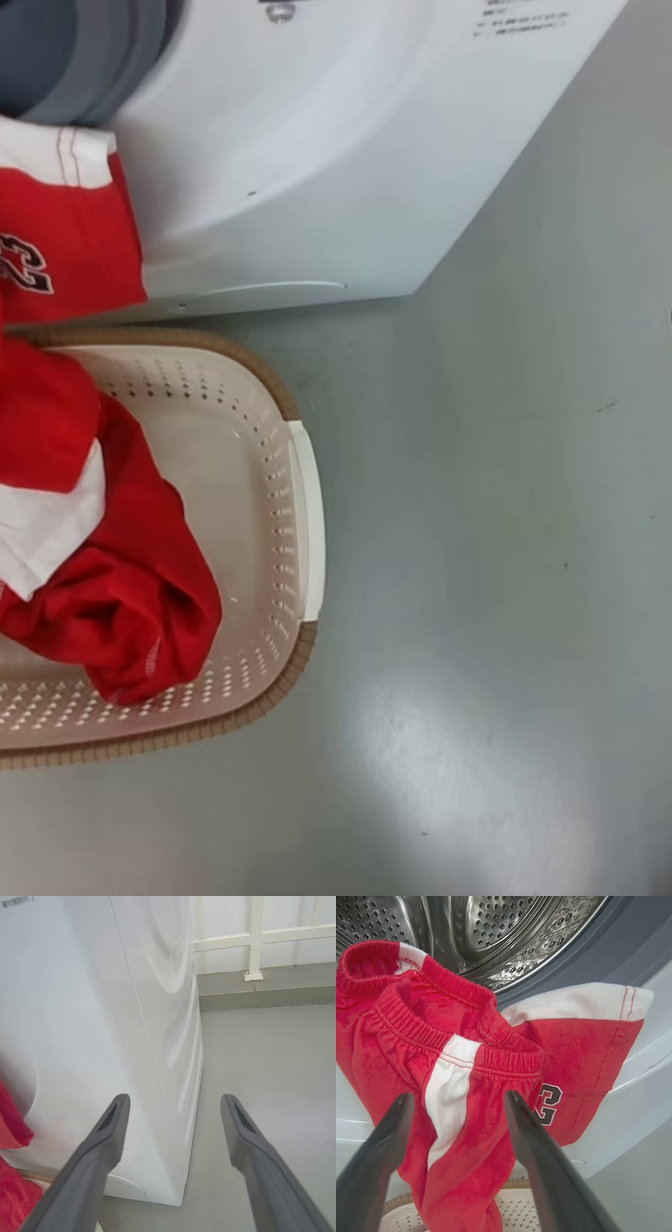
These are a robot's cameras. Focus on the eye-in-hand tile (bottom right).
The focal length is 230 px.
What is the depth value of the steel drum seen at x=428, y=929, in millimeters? 410 mm.
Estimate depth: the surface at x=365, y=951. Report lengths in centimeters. 14.3 cm.
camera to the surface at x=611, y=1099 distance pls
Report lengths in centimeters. 23.7 cm.
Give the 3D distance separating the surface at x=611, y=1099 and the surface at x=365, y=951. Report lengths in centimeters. 24.6 cm.
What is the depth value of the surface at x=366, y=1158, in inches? 2.4 in.
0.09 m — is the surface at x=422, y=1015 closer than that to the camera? No.
